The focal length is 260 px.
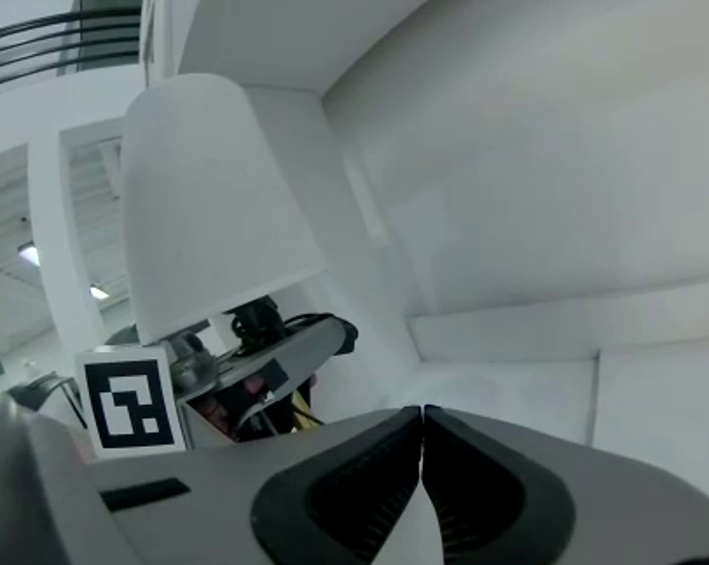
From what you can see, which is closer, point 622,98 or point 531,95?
point 622,98

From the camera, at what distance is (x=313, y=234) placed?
0.36 metres

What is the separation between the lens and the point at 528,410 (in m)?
0.23

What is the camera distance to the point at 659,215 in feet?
0.48

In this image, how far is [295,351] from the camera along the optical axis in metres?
0.20

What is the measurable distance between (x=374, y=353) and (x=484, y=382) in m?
0.17

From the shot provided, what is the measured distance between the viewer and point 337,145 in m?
0.41

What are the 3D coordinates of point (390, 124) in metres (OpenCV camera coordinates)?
(0.044, -0.237, 0.355)

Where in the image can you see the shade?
(217, 208)

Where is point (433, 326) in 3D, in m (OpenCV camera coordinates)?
(0.126, 0.074, 0.410)

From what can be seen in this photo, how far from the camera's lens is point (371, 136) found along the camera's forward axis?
0.39 metres

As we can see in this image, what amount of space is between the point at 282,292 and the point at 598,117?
40.4 centimetres

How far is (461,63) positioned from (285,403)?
41.3cm

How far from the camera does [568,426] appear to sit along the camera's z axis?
17.9cm

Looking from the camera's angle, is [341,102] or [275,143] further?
[341,102]

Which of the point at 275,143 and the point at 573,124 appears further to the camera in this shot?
the point at 275,143

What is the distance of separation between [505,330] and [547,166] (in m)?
0.22

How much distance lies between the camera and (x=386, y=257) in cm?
43.5
